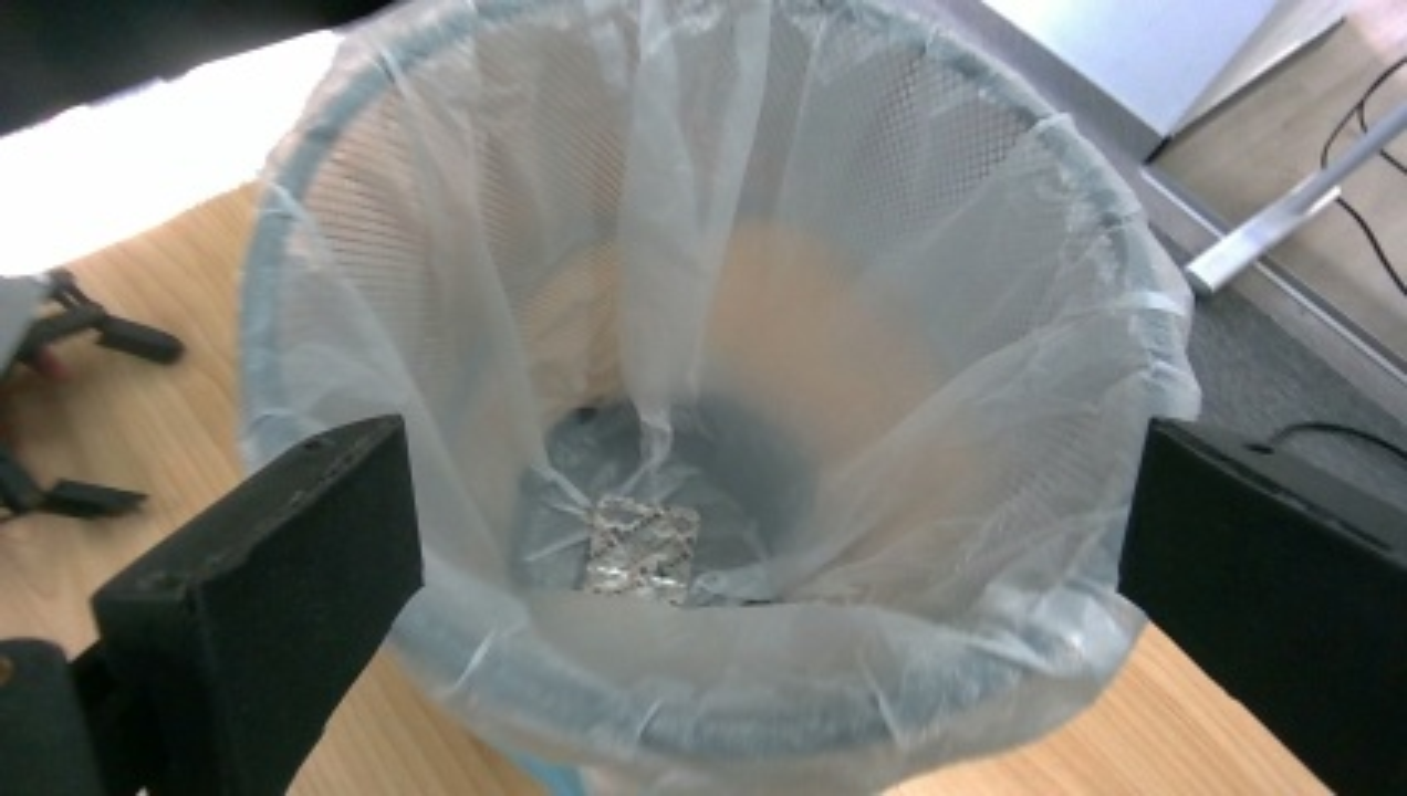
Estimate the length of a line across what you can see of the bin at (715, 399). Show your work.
True size ≈ 21.6 cm
Edge pixels: (243, 398), (1199, 398)
Size in the image = 1199 - 243 = 956 px
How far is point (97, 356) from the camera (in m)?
0.44
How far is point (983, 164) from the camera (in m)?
0.23
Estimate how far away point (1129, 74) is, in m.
1.38
